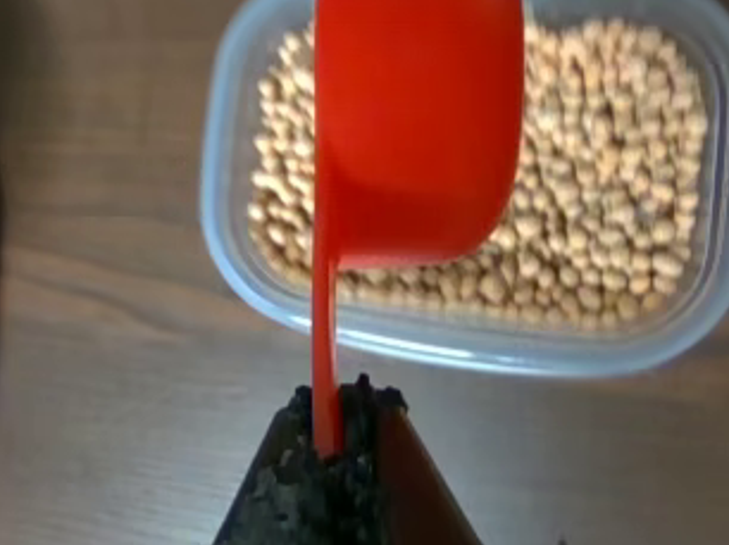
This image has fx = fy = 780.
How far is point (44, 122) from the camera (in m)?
0.35
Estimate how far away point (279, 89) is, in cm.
25.9
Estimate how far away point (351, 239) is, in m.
0.10
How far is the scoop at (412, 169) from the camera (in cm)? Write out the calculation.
True size: about 2.6 cm
Endpoints: (316, 169), (514, 171)
Size in the image = sqrt((514 - 316)^2 + (171 - 169)^2) = 198 px
Depth = focal length * true size / size in the image = 780 * 2.6 / 198 = 10.2 cm
